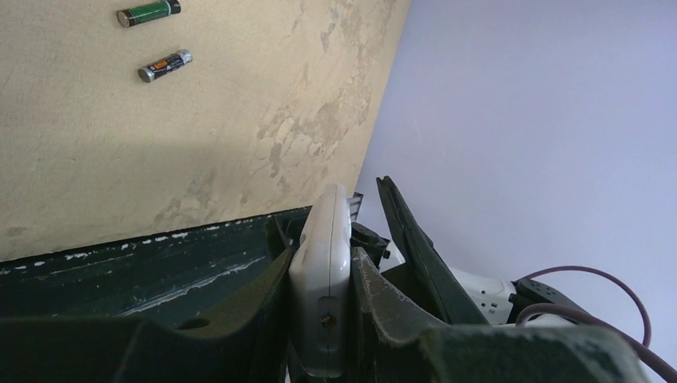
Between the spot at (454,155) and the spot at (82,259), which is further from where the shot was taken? spot at (454,155)
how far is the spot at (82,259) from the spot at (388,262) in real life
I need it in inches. 15.5
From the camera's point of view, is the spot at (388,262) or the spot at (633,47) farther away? spot at (633,47)
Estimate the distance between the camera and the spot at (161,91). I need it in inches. 10.1
